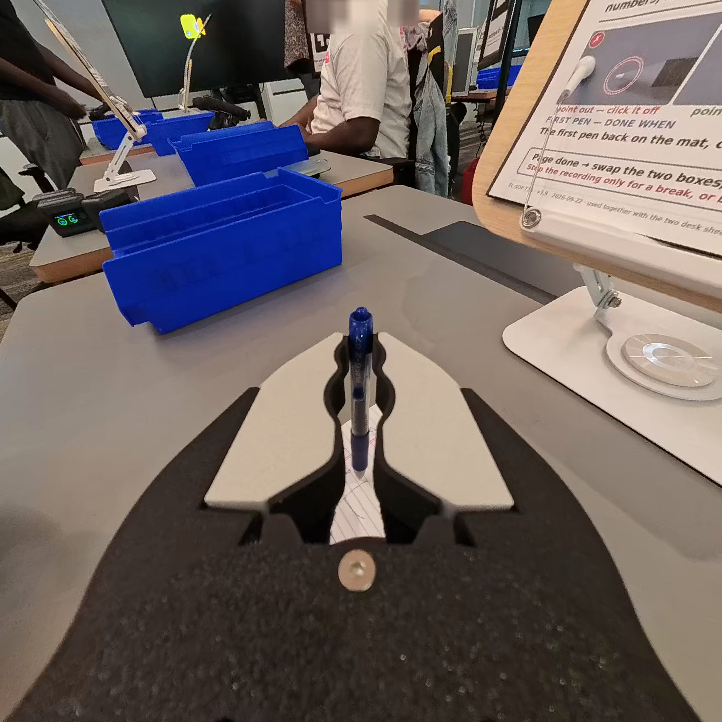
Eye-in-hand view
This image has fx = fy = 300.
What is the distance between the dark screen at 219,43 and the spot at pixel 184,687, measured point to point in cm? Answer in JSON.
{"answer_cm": 412.8}
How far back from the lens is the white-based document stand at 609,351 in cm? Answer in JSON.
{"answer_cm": 27.3}
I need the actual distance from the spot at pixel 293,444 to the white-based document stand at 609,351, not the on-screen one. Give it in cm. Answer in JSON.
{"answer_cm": 31.3}
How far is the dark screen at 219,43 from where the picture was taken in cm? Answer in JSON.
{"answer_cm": 271.2}
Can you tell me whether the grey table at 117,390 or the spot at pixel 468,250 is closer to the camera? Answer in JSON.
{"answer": "grey table at 117,390"}
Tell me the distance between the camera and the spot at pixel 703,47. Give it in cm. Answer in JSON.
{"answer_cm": 14.8}
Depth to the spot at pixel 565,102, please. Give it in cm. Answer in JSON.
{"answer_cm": 19.4}
